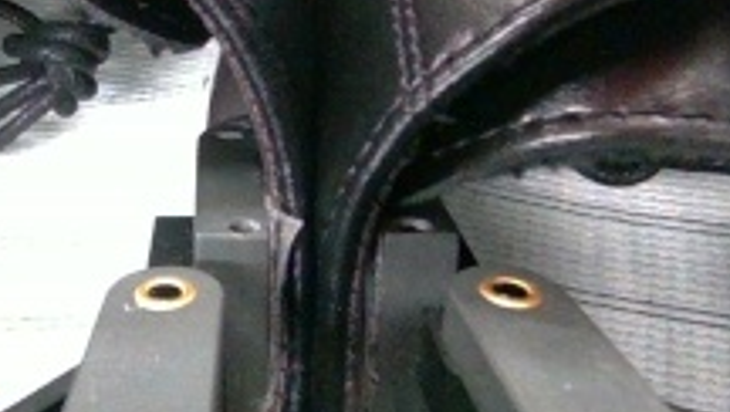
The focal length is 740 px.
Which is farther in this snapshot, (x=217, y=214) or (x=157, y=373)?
(x=217, y=214)

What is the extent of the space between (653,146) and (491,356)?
2.4 centimetres

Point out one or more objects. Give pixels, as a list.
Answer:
- lace knot (28, 72)

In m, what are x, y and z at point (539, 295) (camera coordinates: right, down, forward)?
(0.017, 0.009, 0.080)

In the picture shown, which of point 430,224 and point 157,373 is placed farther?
point 430,224

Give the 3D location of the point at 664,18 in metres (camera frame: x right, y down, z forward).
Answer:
(0.029, -0.019, 0.077)

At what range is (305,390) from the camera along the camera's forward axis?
0.090 m

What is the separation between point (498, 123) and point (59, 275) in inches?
6.39

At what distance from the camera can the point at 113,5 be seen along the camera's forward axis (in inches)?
3.34

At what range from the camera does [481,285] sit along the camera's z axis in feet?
0.267

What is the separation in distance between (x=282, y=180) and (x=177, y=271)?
0.017m

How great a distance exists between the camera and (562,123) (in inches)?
2.88

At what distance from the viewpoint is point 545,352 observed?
0.071 metres

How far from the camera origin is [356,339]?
3.43 inches

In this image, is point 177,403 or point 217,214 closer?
point 177,403

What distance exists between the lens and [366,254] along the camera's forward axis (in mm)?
84

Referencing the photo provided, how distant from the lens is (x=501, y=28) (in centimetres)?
7.3
